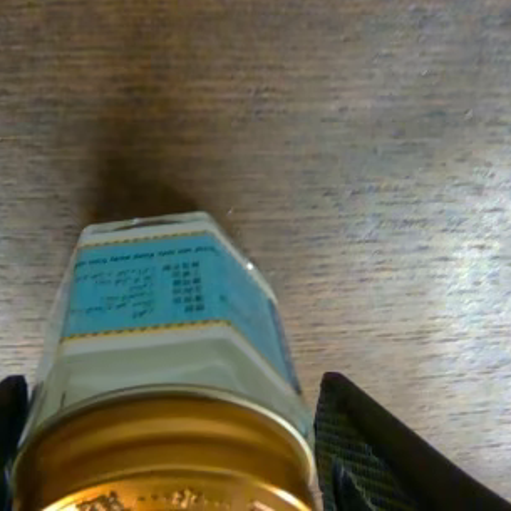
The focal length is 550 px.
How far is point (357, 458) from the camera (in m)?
0.07
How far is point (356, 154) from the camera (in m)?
0.10
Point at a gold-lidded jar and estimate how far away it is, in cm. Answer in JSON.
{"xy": [161, 446], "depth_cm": 6.0}
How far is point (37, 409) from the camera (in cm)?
7.0
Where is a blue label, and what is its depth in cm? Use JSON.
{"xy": [171, 282], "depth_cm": 8.3}
